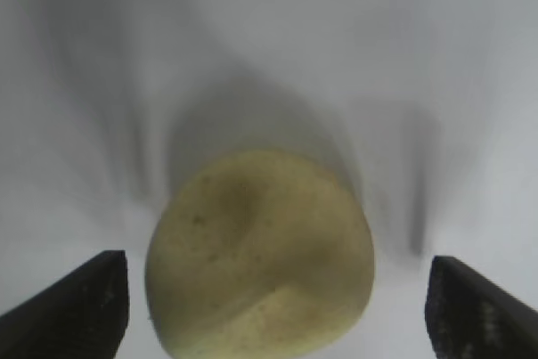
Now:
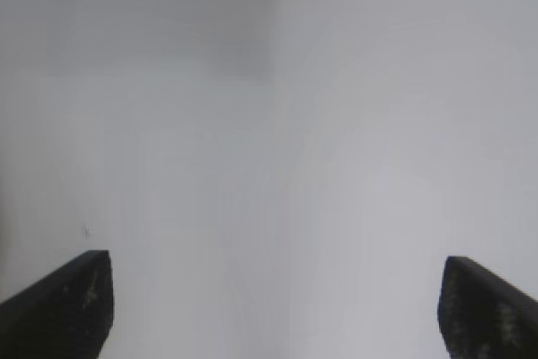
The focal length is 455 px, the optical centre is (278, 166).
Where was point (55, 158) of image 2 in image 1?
out of view
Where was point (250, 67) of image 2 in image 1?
out of view
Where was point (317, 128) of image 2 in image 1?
out of view
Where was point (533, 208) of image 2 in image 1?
out of view
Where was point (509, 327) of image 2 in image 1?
on the gripper
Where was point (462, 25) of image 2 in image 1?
out of view
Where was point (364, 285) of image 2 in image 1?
[482, 215]
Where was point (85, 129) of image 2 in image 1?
out of view
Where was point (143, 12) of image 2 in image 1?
out of view
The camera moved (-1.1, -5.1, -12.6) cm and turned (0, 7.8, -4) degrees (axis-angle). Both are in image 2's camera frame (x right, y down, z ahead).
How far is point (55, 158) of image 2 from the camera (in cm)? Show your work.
Same point in image 1: out of view, so can't triangulate
Estimated depth ≈ 25.3 cm
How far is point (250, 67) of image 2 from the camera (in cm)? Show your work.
Same point in image 1: out of view, so can't triangulate
Estimated depth ≈ 24.0 cm
